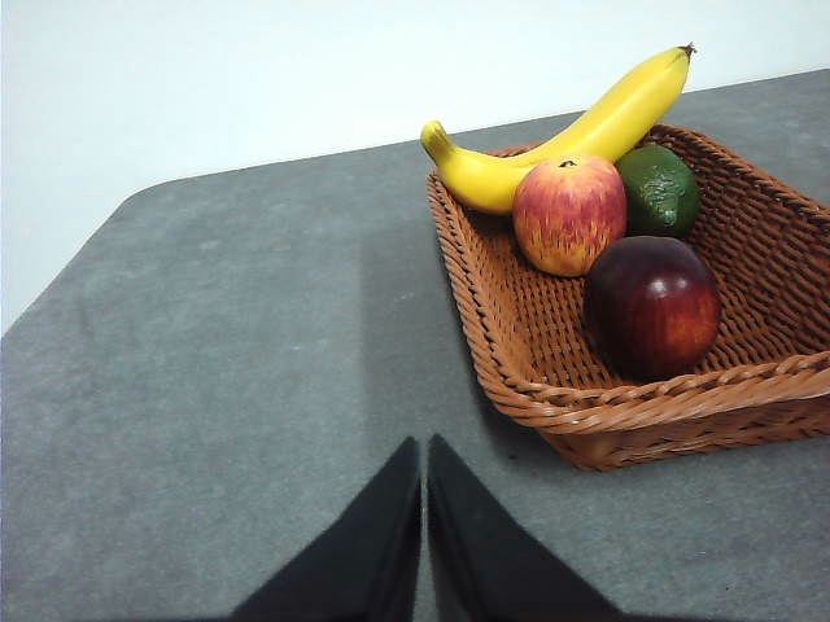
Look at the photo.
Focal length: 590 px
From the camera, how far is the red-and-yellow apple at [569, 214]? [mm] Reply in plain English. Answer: The red-and-yellow apple at [569, 214] sits about 343 mm away.
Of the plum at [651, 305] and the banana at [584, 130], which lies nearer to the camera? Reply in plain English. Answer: It looks like the plum is nearer.
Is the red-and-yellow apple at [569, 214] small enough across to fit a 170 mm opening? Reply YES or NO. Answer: YES
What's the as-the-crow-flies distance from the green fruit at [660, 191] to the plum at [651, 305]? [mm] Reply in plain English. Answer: Somewhere around 134 mm.
